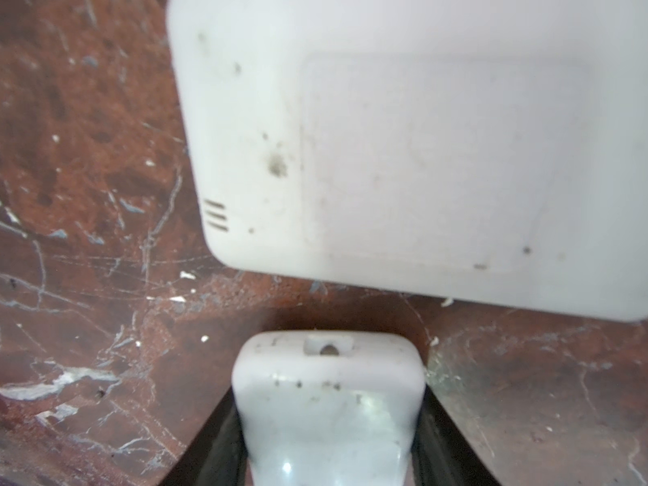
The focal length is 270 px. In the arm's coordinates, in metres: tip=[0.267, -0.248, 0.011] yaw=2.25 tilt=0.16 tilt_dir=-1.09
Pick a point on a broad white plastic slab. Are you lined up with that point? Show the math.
Broad white plastic slab: pixel (327, 410)
Where the gripper would land: (331, 399)
Gap right in the image ≈ 0.001 m
Gap up in the image ≈ 0.015 m (measured in the arm's xy plane; from this camera angle, the point appears below the landing spot)
Image right, in the arm's axes = (cos(yaw), sin(yaw)) = (cos(2.25), sin(2.25)) = (-0.628, 0.778)
Image up, in the arm's axes = (-sin(yaw), cos(yaw)) = (-0.778, -0.628)
Move = gap right · image right + gap up · image up = 0.001 · (-0.628, 0.778) + 0.015 · (-0.778, -0.628) = (-0.012, -0.009) m
Target = tip + move = (0.267, -0.248) + (-0.012, -0.009) = (0.255, -0.257) m
Distance to move = √((-0.012)² + (-0.009)²) = 0.015 m
Lined up (within 0.02 m)? 0.015 < 0.02, so yes
